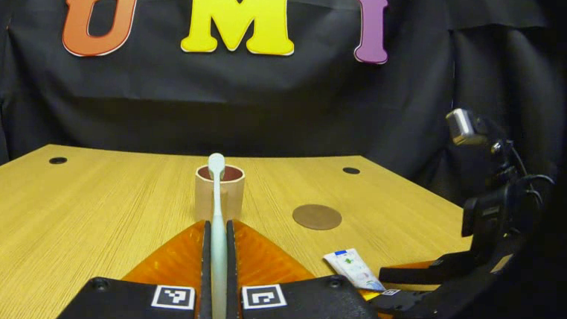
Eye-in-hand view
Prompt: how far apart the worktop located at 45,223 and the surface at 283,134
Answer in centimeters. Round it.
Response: Approx. 65 centimeters

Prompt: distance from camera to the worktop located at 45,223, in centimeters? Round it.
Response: Approx. 21 centimeters

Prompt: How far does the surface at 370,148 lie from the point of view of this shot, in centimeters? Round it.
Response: Approx. 82 centimeters

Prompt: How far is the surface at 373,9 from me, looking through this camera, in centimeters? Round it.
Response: Approx. 62 centimeters

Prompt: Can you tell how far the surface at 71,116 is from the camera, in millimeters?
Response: Approx. 500 millimeters

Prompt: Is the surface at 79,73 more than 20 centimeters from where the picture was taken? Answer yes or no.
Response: Yes

